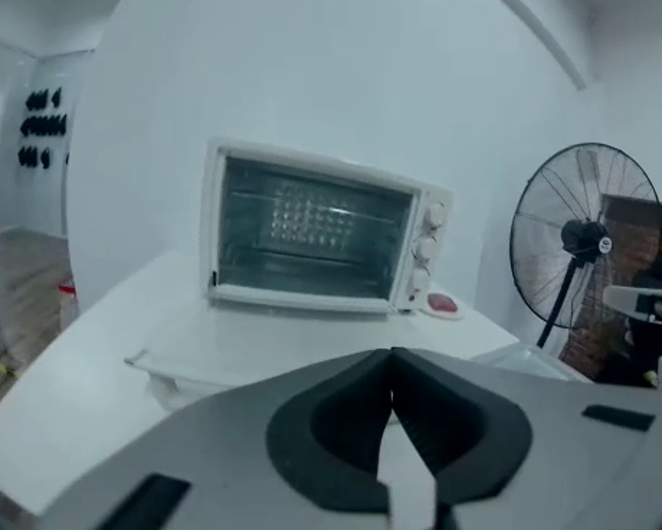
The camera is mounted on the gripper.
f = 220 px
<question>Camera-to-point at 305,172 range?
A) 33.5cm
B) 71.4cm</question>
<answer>A) 33.5cm</answer>
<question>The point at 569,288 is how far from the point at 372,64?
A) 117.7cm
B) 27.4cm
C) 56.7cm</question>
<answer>A) 117.7cm</answer>
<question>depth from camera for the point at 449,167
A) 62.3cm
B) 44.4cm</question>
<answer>A) 62.3cm</answer>
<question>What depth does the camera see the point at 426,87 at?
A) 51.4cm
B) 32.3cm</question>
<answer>A) 51.4cm</answer>
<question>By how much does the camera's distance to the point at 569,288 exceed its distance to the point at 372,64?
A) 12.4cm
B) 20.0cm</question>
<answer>A) 12.4cm</answer>
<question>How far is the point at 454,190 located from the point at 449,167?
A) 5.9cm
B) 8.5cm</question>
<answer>B) 8.5cm</answer>
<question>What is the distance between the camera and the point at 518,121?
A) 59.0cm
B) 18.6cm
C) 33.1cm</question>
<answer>A) 59.0cm</answer>
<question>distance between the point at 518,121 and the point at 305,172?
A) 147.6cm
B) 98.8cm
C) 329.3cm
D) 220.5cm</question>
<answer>B) 98.8cm</answer>
